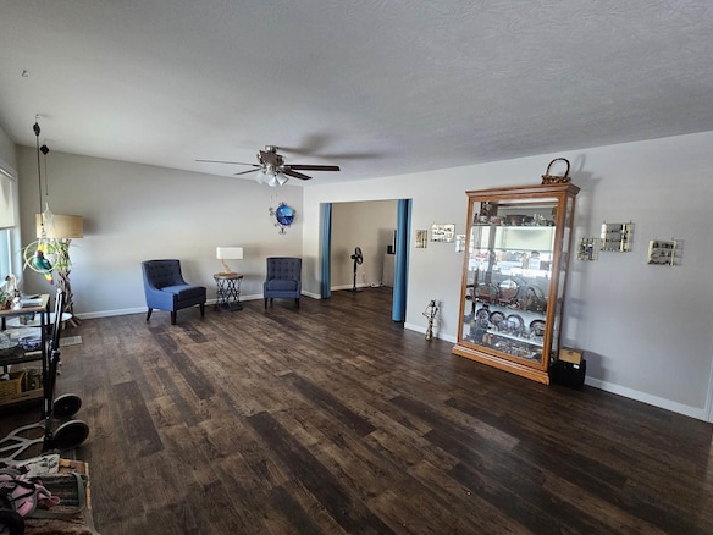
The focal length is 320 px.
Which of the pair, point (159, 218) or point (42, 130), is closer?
point (42, 130)

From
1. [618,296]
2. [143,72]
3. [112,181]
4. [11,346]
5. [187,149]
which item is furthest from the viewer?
[112,181]

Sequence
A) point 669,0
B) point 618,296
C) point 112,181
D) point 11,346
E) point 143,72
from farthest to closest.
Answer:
point 112,181, point 618,296, point 11,346, point 143,72, point 669,0

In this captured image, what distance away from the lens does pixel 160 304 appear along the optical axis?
5.02m

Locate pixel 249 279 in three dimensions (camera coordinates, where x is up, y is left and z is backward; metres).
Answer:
(-0.25, 2.34, -6.89)

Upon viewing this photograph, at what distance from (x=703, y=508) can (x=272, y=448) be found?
2699 mm

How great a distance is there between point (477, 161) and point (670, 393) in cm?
316

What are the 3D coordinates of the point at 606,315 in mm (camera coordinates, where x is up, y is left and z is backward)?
(-505, -2622, -3460)

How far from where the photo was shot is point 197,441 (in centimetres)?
233

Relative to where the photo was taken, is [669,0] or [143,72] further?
[143,72]

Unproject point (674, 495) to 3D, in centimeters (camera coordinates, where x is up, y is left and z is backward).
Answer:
(-142, -199, -209)

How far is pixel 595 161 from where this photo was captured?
137 inches

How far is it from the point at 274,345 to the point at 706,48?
4466mm

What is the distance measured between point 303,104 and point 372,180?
3514 millimetres

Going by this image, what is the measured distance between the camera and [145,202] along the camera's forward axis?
543 centimetres

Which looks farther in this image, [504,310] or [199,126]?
[504,310]

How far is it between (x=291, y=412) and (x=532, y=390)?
8.13 feet

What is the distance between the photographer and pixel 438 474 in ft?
7.03

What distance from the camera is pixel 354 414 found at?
9.08ft

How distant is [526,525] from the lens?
1806 millimetres

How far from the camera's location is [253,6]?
1.43 metres

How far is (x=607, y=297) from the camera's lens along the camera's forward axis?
344 cm

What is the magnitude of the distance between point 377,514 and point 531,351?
2.85 m
